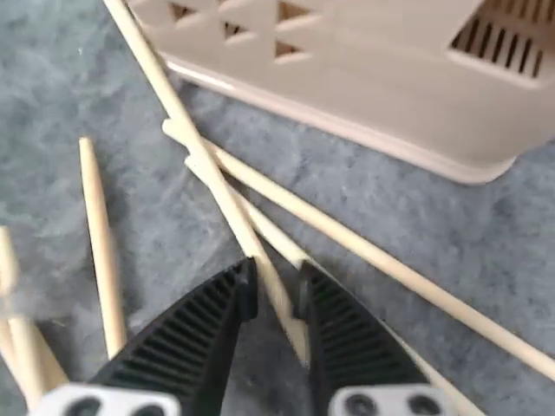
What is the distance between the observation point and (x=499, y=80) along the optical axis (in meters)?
0.090

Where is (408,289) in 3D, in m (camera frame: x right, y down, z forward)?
(0.042, 0.028, 0.135)

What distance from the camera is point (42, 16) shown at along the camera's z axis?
0.486 feet

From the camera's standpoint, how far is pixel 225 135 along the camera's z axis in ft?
0.461

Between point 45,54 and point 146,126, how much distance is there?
48mm

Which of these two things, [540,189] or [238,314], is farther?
[540,189]

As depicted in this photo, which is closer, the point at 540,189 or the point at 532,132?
the point at 532,132

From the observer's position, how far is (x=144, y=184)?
0.136 m

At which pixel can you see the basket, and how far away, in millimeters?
(374,77), 106 millimeters

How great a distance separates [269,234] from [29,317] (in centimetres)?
8.0

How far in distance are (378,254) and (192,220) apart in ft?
0.212

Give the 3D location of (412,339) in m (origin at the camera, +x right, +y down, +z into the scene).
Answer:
(0.043, 0.044, 0.132)

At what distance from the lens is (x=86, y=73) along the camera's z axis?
5.65 inches

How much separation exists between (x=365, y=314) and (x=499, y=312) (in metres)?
0.062

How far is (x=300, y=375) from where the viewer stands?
0.416 ft

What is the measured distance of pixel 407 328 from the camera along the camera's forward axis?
133 mm

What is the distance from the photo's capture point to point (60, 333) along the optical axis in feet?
0.408

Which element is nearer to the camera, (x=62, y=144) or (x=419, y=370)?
(x=419, y=370)
